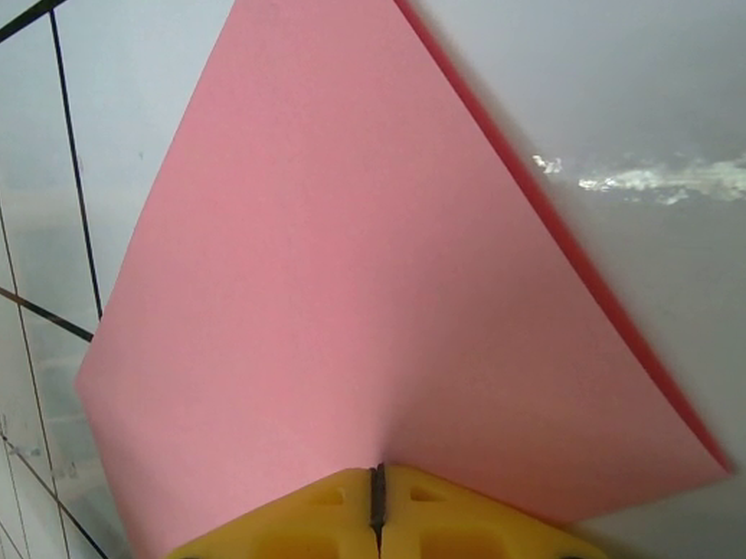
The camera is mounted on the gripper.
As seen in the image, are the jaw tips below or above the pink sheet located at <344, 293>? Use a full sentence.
The jaw tips appear below the pink sheet located at <344, 293> in the image.
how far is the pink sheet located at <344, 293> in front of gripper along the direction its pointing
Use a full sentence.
The axial distance from the jaws to the pink sheet located at <344, 293> is 0.014 meters.
